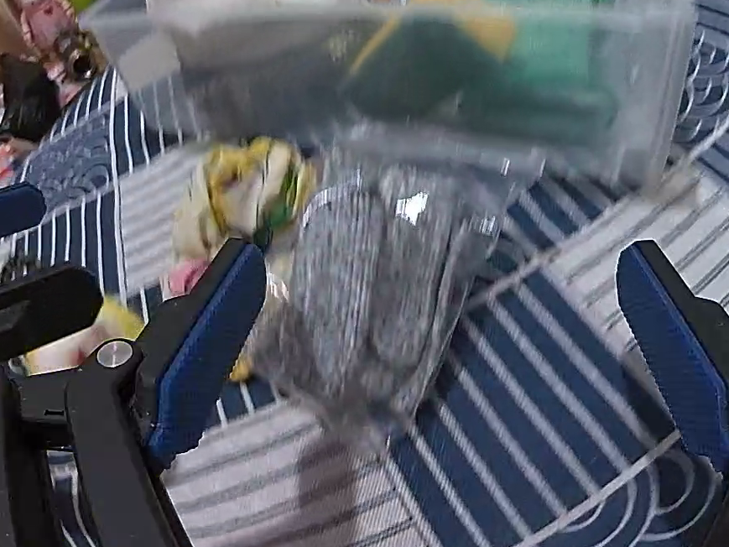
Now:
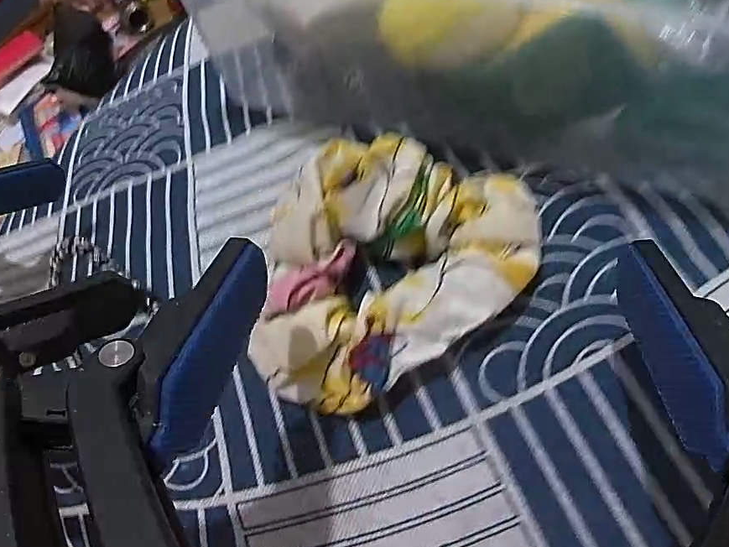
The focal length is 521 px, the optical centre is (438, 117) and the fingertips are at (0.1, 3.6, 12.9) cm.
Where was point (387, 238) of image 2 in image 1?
[266, 229]
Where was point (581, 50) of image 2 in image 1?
[434, 49]
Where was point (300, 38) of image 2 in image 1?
[202, 65]
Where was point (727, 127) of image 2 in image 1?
[573, 104]
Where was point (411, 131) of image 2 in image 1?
[299, 138]
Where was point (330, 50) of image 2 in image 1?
[230, 74]
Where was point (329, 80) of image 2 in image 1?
[231, 101]
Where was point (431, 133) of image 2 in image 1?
[311, 137]
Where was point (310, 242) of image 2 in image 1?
[201, 235]
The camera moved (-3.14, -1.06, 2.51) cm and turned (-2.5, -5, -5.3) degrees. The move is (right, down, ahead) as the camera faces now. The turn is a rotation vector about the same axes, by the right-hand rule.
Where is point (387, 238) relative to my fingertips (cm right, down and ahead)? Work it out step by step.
In image 1: (266, 229)
Lens distortion: too large to triangulate
Estimated depth ≈ 14.6 cm
Right of the camera = (x − centre x) × depth ÷ focal length = (387 − 438) × 14.6 ÷ 521 = -1.4 cm
Down from the camera = (y − centre y) × depth ÷ focal length = (238 − 117) × 14.6 ÷ 521 = 3.4 cm
Offset = (right, down, depth) − fingertips = (-1.4, 3.4, 14.6) − (0.1, 3.6, 12.9) = (-1.5, -0.2, 1.7) cm
Between the fingers? no
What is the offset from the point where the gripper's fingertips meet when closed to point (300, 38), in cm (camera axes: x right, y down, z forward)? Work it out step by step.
In image 1: (202, 65)
Lens distortion: too large to triangulate
Estimated depth ≈ 17.5 cm
Right of the camera ≈ -4.8 cm
Down from the camera ≈ -2.8 cm
Offset = (right, down, depth) − fingertips = (-4.8, -2.8, 17.5) − (0.1, 3.6, 12.9) = (-4.9, -6.4, 4.6) cm
Between the fingers? no
